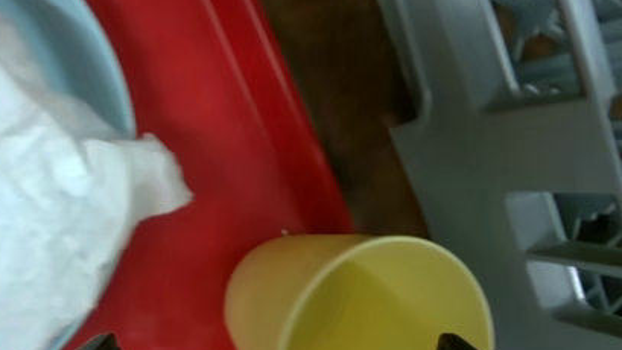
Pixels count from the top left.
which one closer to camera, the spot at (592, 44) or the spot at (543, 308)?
The spot at (592, 44)
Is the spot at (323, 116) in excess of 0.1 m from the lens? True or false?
True
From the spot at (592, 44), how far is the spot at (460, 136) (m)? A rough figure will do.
0.06 m
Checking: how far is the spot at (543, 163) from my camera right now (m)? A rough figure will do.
0.18 m
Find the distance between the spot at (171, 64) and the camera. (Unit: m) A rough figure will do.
0.20 m
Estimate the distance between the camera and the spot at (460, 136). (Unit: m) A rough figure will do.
0.21 m
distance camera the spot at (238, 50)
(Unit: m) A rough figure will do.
0.20 m
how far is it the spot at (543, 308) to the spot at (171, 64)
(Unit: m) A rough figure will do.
0.19 m
